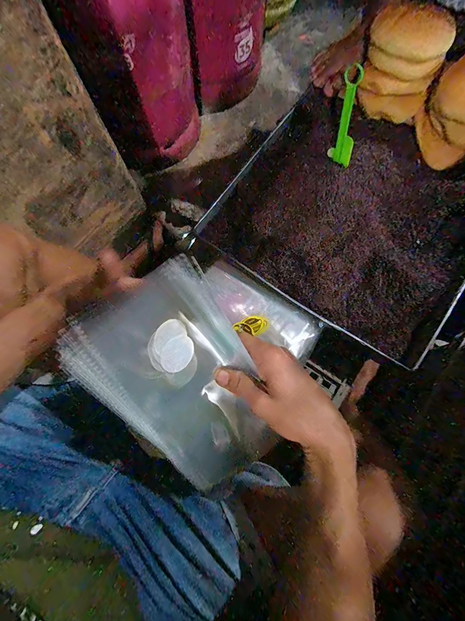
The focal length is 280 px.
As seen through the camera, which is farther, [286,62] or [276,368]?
[286,62]

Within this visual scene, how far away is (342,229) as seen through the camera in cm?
52.2

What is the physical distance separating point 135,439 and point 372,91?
0.71 meters

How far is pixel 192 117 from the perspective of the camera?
32.87 inches

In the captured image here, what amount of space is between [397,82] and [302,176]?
219 mm

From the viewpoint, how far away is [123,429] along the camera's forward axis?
0.39m

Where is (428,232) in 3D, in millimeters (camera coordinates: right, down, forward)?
(360, -144, 510)

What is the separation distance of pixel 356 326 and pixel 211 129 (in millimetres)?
784

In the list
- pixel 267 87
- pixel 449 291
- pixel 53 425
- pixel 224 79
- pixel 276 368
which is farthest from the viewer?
pixel 267 87

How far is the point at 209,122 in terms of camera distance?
0.90 meters

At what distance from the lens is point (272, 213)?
52.9cm

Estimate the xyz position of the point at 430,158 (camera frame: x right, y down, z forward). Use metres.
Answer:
(0.365, -0.280, 0.513)

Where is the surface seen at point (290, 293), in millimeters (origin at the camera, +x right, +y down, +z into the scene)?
(109, -32, 522)

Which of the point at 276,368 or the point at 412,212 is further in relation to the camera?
the point at 412,212

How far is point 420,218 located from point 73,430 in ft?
2.20

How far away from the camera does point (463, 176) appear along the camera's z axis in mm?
494

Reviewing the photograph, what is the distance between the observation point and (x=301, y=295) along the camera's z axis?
51.8 centimetres

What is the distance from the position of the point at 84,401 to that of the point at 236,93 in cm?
97.4

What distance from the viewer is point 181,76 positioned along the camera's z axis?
717mm

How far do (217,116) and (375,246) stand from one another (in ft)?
2.34

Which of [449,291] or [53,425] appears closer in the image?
[53,425]

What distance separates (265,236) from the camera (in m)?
0.53

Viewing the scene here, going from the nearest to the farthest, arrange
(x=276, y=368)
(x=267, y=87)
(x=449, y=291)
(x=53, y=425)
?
(x=276, y=368)
(x=53, y=425)
(x=449, y=291)
(x=267, y=87)
